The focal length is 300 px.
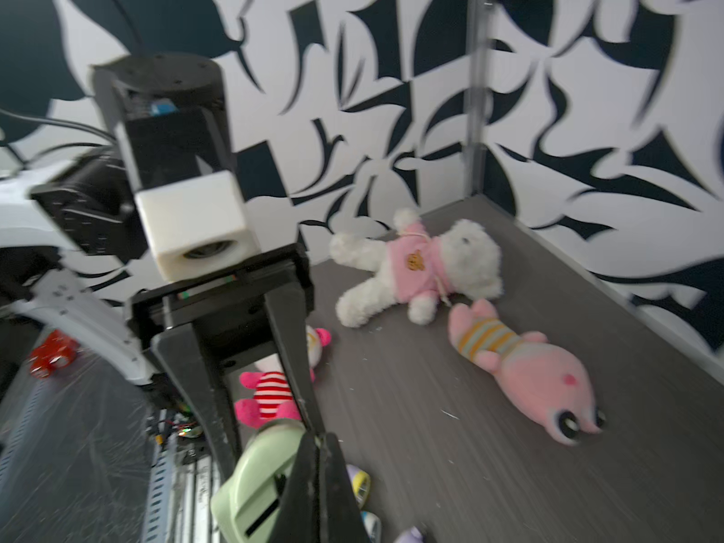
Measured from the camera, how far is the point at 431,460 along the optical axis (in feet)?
1.453

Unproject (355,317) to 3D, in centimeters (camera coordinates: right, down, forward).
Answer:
(-1.7, 8.3, 58.2)

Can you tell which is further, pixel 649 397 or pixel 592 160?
pixel 592 160

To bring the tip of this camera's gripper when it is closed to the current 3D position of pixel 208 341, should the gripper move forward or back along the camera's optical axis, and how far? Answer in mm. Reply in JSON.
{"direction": "forward", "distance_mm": 66}

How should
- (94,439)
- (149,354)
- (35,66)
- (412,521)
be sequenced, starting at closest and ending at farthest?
(149,354)
(412,521)
(35,66)
(94,439)

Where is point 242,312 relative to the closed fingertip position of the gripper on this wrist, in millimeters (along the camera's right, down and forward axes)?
(-54, -31, 63)

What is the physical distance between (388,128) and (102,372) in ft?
2.788

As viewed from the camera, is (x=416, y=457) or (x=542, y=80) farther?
(x=542, y=80)

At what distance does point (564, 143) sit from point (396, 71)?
33.7 centimetres

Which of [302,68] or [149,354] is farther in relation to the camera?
[302,68]

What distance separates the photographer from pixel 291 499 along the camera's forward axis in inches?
2.58

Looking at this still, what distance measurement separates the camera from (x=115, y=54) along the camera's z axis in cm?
45.8

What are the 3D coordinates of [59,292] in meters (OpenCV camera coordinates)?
(-0.393, 0.025, 0.349)

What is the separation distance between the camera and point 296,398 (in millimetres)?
145

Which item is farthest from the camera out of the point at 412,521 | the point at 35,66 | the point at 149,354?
the point at 35,66

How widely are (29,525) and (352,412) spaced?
585 mm

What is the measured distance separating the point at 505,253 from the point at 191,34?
0.699 m

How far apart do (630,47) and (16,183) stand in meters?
0.724

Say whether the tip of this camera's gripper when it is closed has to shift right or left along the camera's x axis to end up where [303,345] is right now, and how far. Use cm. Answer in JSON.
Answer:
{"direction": "left", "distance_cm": 1.9}

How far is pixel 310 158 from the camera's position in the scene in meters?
0.679

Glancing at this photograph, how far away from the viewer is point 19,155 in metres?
0.480

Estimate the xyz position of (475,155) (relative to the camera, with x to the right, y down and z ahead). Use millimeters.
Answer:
(273, -267, 795)

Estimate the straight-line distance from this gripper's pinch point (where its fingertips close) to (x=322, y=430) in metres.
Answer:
0.051

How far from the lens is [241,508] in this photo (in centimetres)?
8.4

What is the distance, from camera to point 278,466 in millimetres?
92

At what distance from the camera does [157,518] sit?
0.436 metres

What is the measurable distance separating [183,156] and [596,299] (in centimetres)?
65.8
